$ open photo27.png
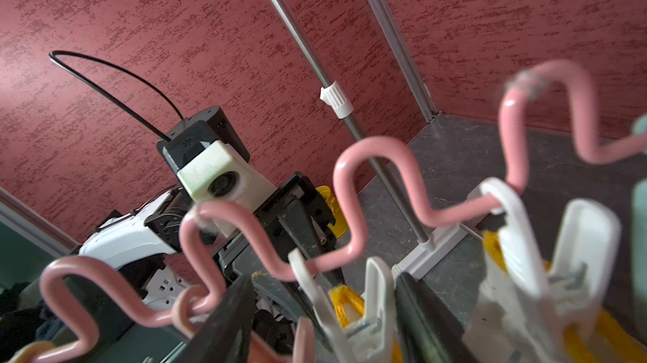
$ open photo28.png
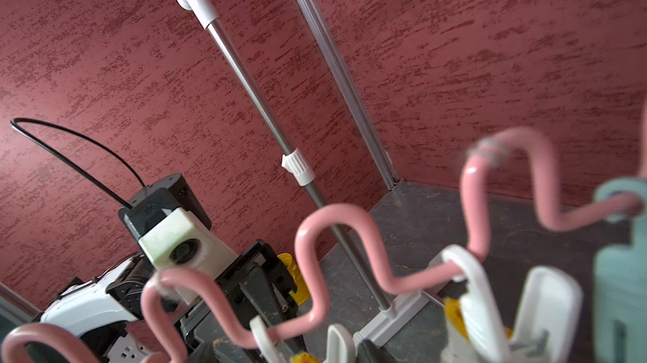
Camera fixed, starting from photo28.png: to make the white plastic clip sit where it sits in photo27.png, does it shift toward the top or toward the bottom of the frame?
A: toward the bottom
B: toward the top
B
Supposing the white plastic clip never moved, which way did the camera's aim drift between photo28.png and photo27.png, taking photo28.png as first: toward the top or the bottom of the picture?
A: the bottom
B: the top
A
